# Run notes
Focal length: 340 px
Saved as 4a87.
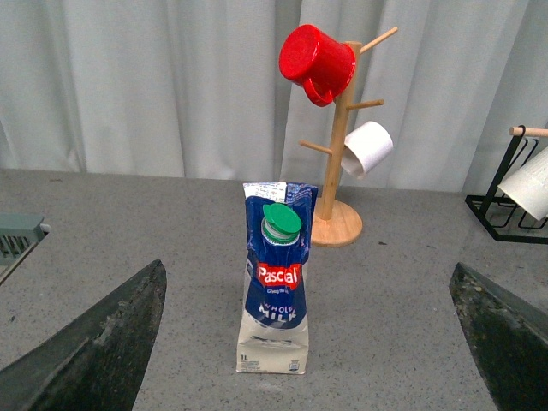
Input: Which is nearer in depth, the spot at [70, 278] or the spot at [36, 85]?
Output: Pretty sure it's the spot at [70, 278].
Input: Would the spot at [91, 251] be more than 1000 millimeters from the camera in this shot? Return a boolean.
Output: false
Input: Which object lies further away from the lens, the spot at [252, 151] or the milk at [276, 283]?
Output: My answer is the spot at [252, 151].
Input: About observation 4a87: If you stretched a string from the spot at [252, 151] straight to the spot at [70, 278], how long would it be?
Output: Around 378 millimeters, point to point.
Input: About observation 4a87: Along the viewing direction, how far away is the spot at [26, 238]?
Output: 545 millimeters from the camera.
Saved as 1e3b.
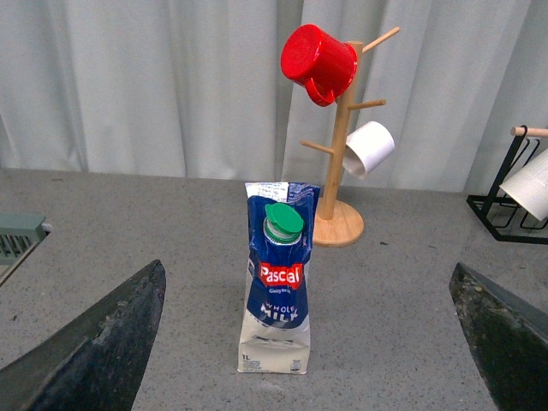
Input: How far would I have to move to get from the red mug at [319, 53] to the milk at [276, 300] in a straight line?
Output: Looks like 273 millimeters.
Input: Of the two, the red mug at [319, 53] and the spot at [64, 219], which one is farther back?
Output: The spot at [64, 219] is more distant.
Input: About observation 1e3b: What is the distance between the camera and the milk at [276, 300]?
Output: 271 millimeters.
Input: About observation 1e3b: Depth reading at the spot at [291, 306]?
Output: Maybe 275 millimeters.
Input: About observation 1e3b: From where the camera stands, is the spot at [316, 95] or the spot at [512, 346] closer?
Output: The spot at [512, 346] is closest.
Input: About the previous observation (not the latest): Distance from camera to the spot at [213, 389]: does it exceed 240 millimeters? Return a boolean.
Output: true
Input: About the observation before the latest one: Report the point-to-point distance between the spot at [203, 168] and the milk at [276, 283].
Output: Around 485 millimeters.
